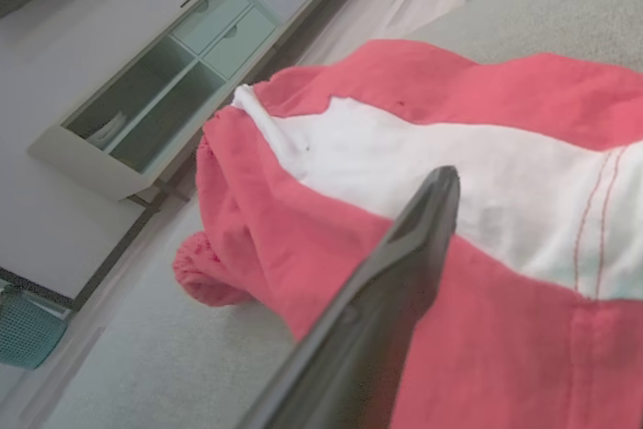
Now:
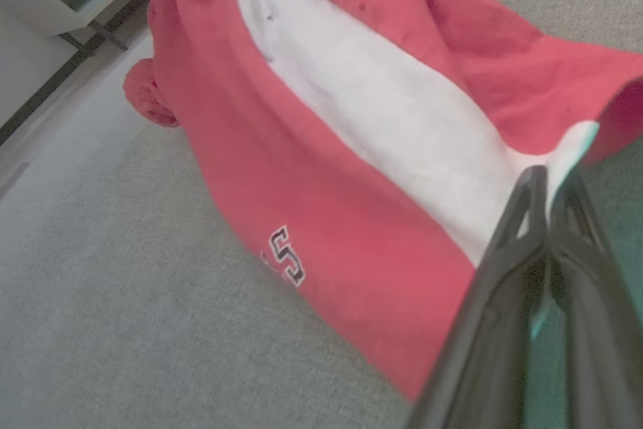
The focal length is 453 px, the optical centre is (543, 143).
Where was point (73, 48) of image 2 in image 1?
[141, 207]
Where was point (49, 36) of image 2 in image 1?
[117, 199]
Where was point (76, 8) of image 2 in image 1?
[141, 170]
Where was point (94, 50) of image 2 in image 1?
[160, 206]
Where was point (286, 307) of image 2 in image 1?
out of view
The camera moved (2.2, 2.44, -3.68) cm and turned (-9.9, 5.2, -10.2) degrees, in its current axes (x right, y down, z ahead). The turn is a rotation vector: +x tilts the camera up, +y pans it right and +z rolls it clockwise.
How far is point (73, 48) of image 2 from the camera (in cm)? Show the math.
In image 1: (141, 207)
Lens distortion: too large to triangulate
Depth by eye ≈ 176.5 cm
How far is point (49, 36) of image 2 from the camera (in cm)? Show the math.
In image 1: (117, 199)
Lens distortion: too large to triangulate
Depth by eye ≈ 167.2 cm
